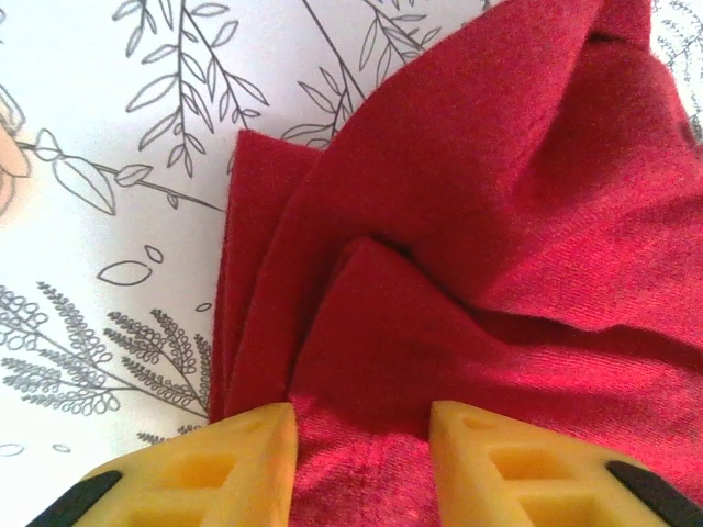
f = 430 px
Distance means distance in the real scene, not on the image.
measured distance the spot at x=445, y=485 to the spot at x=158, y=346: 0.062m
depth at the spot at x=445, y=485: 0.081m
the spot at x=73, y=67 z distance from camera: 0.070m
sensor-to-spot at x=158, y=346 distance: 0.085m
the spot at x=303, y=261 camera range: 0.085m
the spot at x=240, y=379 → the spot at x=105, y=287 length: 0.031m
